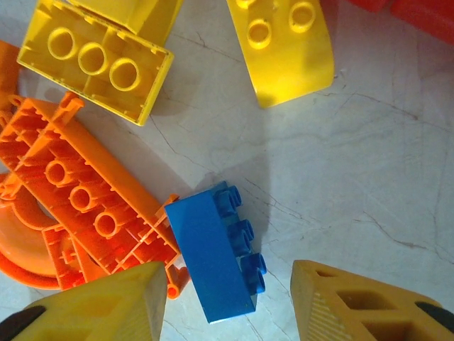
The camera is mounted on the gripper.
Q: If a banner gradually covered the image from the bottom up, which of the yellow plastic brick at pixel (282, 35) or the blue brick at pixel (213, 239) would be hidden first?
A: the blue brick
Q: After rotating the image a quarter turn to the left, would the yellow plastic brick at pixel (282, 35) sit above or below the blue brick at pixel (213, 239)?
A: above
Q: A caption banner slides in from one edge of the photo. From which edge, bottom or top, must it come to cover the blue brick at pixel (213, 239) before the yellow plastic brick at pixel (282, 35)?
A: bottom
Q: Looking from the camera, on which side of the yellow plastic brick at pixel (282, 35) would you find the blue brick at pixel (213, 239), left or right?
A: left
